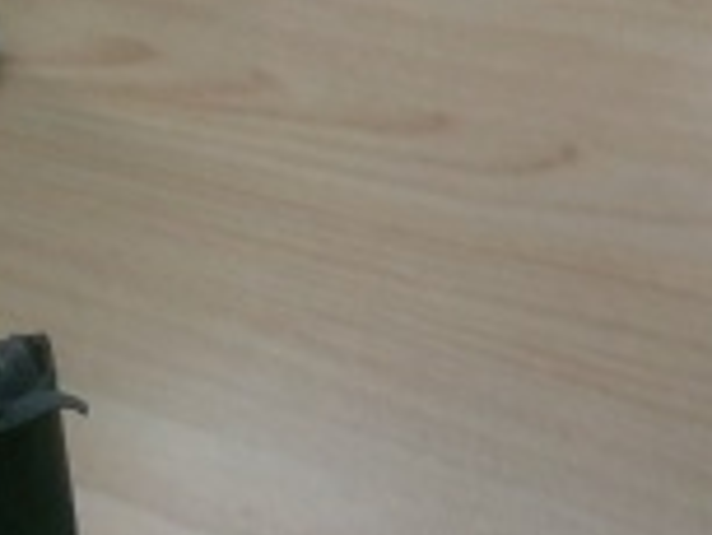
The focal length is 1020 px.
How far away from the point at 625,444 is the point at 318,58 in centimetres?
13.2

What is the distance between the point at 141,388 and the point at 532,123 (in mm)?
109

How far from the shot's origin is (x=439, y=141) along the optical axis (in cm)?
24.5

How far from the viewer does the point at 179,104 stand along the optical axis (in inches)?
10.44

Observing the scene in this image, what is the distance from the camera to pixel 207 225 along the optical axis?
0.787 ft

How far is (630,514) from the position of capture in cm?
18.3

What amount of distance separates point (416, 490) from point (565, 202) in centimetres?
7.7

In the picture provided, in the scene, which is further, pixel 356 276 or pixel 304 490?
pixel 356 276

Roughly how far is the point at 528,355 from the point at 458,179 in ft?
0.167

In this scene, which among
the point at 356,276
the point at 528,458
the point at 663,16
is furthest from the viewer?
the point at 663,16

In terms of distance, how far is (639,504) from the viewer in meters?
0.184

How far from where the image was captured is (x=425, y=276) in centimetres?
22.2

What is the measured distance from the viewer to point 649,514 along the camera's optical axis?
0.599ft

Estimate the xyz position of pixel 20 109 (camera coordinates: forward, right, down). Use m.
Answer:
(0.273, -0.084, -0.040)

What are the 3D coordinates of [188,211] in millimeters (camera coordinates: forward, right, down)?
(243, -38, -13)

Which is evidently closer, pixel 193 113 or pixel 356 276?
pixel 356 276

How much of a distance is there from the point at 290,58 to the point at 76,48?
5.9cm

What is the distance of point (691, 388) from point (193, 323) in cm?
10.6

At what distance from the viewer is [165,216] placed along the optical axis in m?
0.244

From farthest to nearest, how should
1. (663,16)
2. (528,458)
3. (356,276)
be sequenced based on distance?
(663,16) → (356,276) → (528,458)

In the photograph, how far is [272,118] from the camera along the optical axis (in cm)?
25.8

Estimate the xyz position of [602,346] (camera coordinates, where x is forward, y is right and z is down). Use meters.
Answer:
(0.205, 0.051, 0.016)

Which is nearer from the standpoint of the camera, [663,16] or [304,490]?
[304,490]
